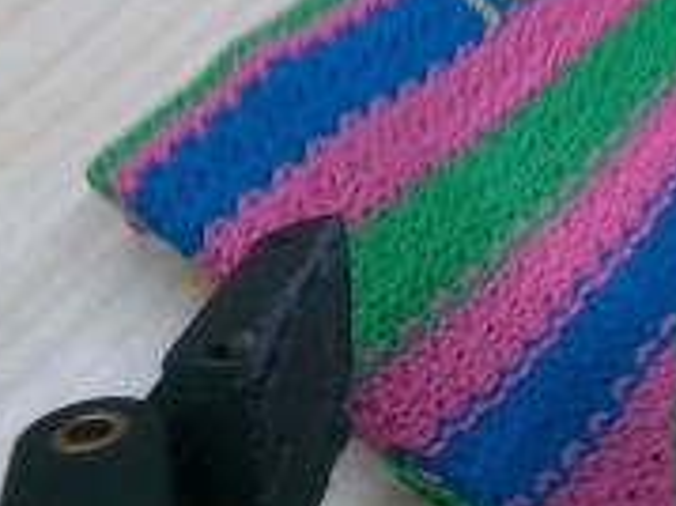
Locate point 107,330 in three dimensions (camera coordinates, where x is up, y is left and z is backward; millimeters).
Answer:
(-13, 38, -149)

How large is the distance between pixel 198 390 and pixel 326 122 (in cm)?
7.1

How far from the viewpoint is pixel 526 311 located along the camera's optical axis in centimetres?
12.3

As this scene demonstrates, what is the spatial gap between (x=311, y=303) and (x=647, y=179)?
75mm

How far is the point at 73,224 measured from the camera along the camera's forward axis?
0.519 ft

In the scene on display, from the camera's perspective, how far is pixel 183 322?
0.148 m

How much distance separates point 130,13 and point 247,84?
55 millimetres

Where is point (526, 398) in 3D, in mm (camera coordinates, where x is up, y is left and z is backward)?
(-22, -28, -119)

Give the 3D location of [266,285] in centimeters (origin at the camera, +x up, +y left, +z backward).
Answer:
(-0.3, 0.7, -8.3)

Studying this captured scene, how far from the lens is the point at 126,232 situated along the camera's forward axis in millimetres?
157

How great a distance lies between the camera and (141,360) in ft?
0.481

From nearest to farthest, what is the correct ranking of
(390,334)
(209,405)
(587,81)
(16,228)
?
(209,405) < (390,334) < (587,81) < (16,228)

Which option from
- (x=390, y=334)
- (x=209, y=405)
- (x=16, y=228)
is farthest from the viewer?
(x=16, y=228)

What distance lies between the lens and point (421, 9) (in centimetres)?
14.0

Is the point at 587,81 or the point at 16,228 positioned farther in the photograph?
the point at 16,228

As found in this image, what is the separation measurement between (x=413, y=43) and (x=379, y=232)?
34 millimetres

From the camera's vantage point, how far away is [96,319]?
0.494 ft

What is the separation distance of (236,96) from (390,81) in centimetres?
2.5

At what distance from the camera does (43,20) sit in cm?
17.7

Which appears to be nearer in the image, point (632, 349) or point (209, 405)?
point (209, 405)

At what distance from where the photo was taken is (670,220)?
5.04 inches

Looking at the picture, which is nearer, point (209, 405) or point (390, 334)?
point (209, 405)

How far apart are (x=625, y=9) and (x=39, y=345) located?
0.118 metres
